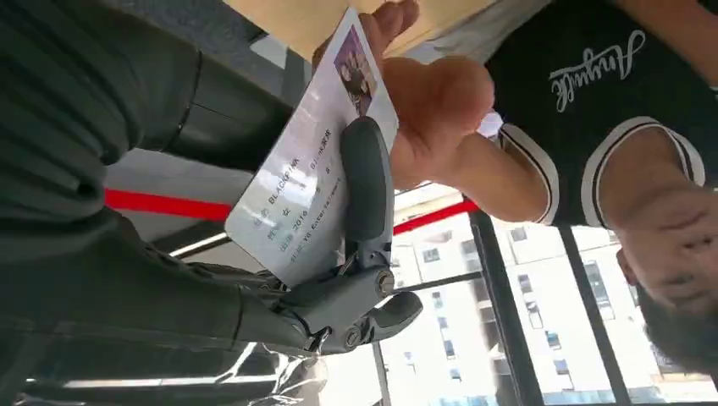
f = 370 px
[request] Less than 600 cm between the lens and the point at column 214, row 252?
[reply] yes
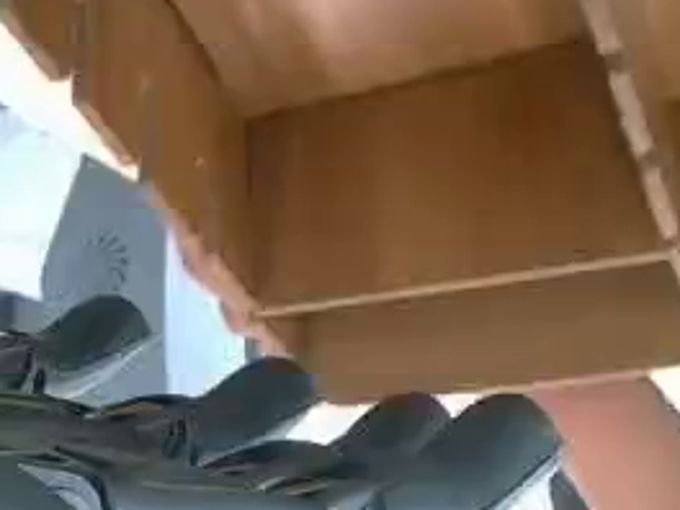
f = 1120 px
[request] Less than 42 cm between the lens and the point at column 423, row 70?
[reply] yes
